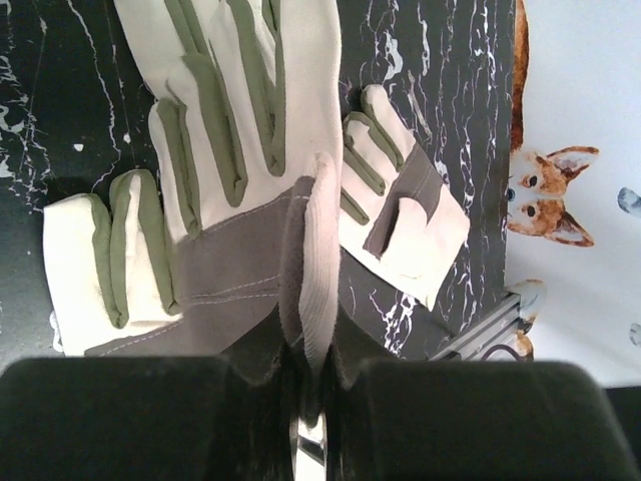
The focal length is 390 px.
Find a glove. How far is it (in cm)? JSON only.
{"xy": [105, 266], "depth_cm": 22.9}
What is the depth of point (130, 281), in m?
0.237
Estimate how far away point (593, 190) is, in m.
0.551
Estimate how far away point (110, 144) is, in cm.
22.8
